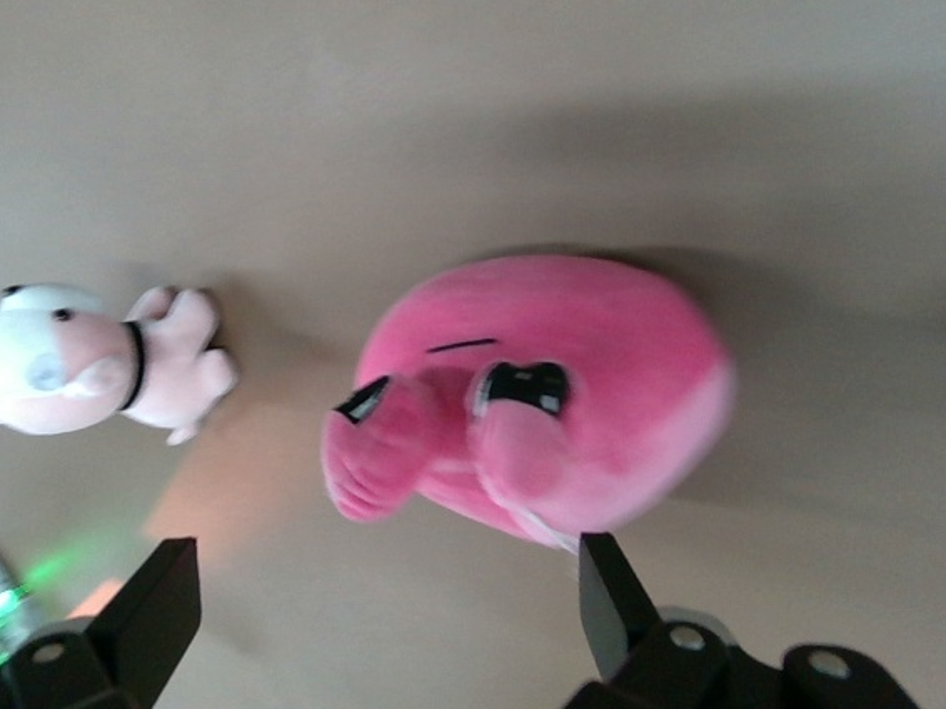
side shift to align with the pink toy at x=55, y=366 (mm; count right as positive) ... -249
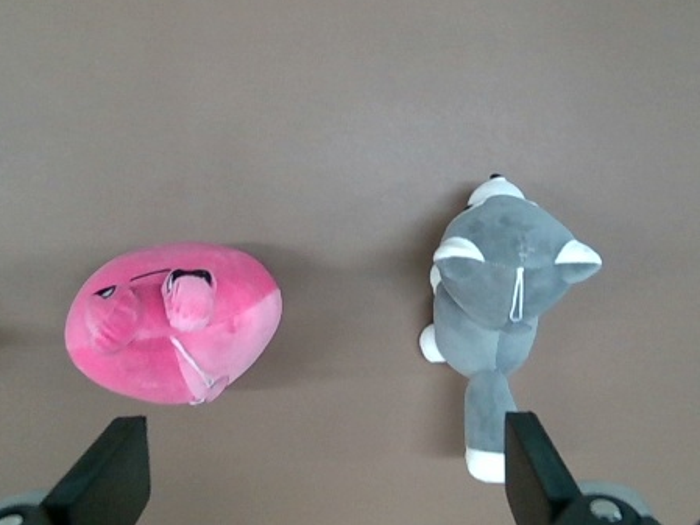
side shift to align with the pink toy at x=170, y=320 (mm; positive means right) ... -134
